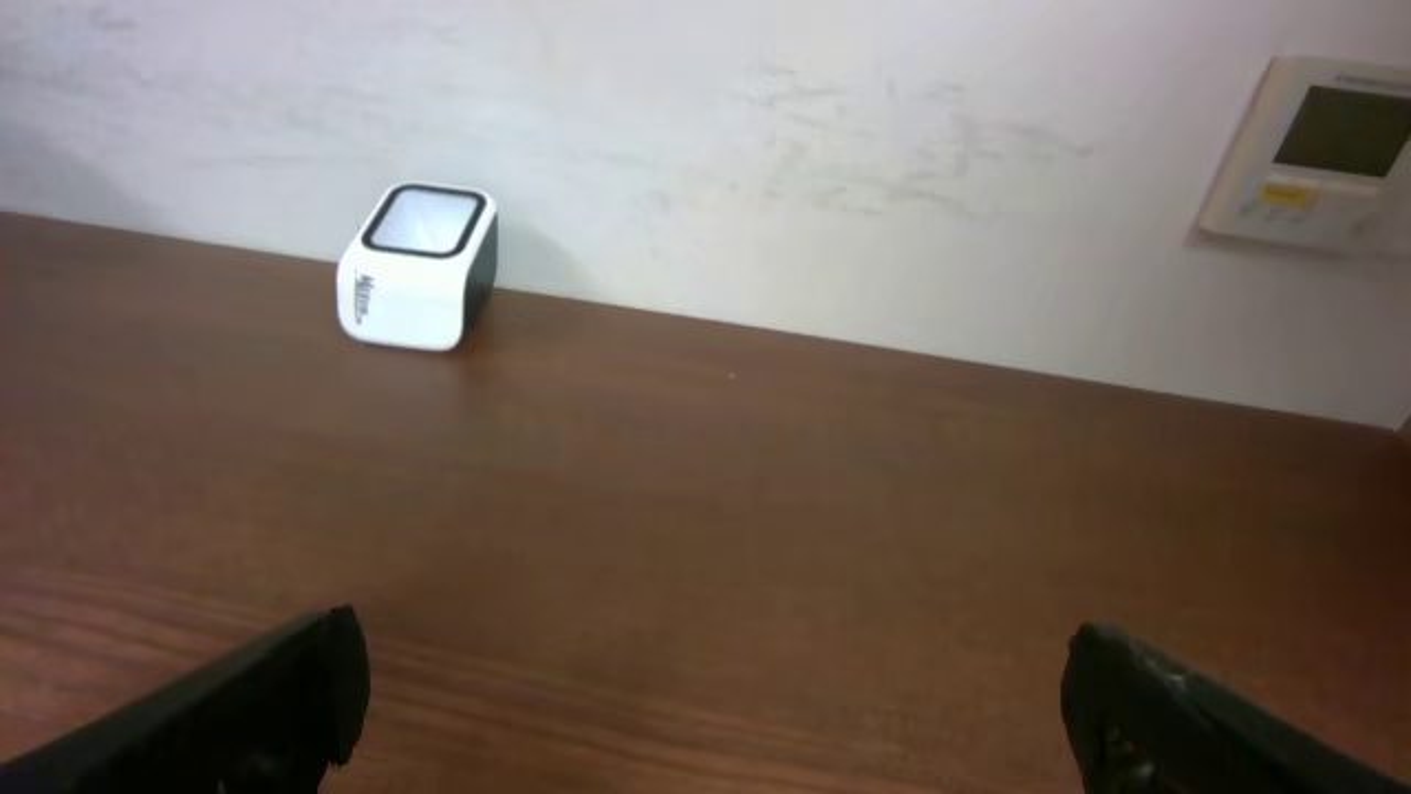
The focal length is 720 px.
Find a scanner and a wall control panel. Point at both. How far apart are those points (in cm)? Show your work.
Scanner: at (417, 267), depth ≈ 49.7 cm
Wall control panel: at (1323, 151), depth ≈ 50.8 cm
Difference in the image plane ≈ 64.9 cm
Depth difference = 50.8 - 49.7 = 1.1 cm
Distance = sqrt(difference in the image plane^2 + depth difference^2) = sqrt(64.9^2 + 1.1^2) = 64.9 cm
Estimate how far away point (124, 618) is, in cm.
29.1
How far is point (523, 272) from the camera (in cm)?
63.3
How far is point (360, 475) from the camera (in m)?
0.389
